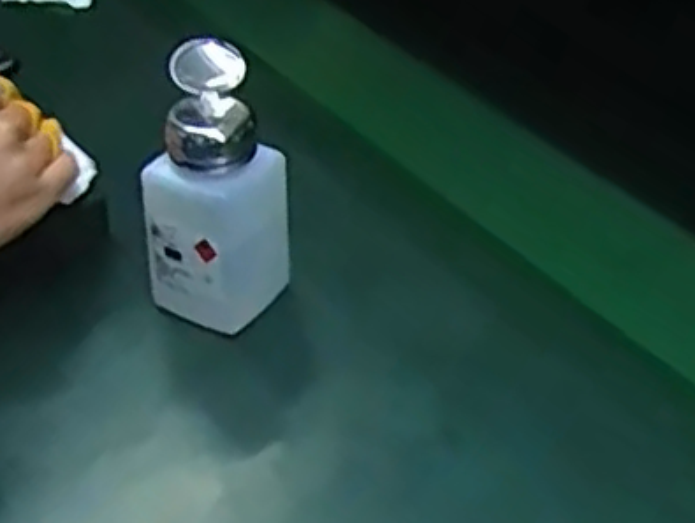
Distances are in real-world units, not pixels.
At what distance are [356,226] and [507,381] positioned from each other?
11.7cm

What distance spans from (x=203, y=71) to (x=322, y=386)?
15.2cm

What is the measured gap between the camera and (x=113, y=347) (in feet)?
1.661

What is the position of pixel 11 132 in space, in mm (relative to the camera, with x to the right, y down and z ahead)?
(-155, -59, 496)

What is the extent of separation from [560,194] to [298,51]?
0.188 metres

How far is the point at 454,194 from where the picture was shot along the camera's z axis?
59.3 centimetres

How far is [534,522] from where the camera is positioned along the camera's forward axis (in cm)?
43.5

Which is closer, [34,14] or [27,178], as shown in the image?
[27,178]

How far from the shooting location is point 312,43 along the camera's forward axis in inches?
28.26

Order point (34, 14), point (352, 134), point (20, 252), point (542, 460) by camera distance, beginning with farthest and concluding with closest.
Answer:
point (34, 14) > point (352, 134) > point (20, 252) > point (542, 460)

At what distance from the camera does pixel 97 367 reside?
498 millimetres

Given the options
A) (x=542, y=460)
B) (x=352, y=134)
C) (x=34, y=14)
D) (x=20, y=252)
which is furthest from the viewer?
(x=34, y=14)

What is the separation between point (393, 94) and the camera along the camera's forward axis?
0.690 m

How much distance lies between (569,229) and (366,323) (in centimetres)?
15.5

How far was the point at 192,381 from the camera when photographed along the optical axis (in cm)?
49.2

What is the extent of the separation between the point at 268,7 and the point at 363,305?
0.951 feet

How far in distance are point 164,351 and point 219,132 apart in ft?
0.346

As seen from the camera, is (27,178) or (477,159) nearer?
(27,178)

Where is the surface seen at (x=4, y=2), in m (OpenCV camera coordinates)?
(-0.247, -0.186, 0.777)

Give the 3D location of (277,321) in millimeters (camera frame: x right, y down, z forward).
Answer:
(-34, 29, 524)

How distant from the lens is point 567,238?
1.993 ft

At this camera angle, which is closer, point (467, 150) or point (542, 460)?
point (542, 460)

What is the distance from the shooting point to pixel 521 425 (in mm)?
480
